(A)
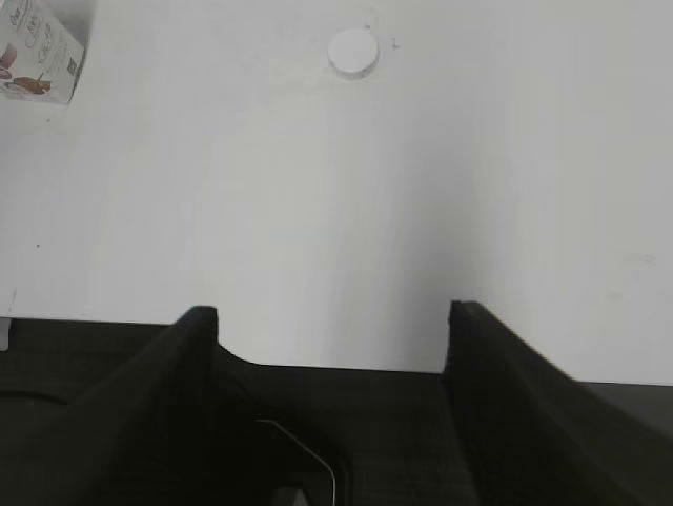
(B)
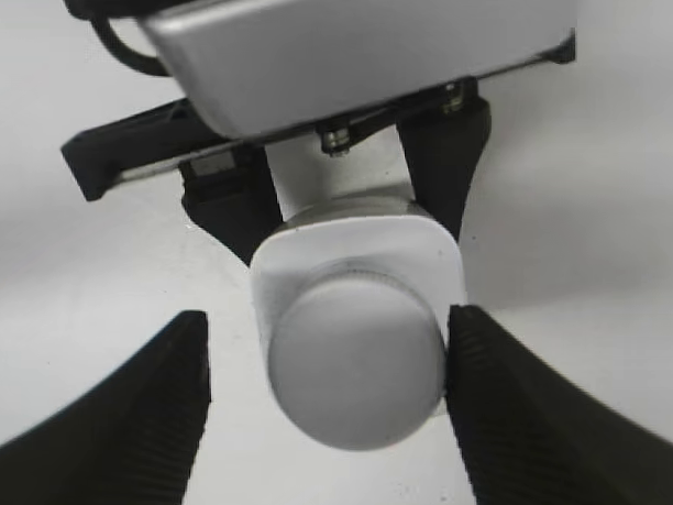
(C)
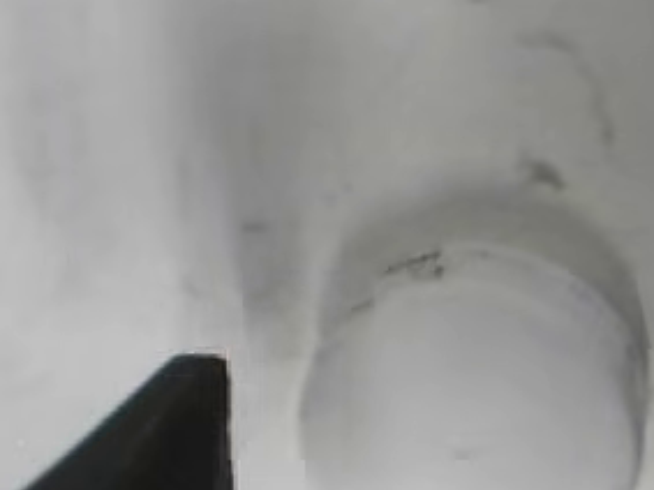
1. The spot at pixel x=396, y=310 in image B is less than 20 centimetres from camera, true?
Yes
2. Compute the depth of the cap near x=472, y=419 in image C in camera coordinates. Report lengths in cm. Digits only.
12.5
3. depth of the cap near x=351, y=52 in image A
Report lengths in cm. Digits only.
41.3
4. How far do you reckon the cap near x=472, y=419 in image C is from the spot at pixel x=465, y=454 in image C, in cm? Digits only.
0.4
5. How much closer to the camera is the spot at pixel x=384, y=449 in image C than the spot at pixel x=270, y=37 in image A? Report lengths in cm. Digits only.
29.4
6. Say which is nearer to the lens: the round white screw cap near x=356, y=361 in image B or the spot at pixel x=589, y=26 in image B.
round white screw cap near x=356, y=361 in image B
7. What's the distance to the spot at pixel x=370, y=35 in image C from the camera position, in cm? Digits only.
11.5
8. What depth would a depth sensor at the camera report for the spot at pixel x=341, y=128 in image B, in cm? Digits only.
14.9
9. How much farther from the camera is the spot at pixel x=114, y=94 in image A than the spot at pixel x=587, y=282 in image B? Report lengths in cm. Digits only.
18.9
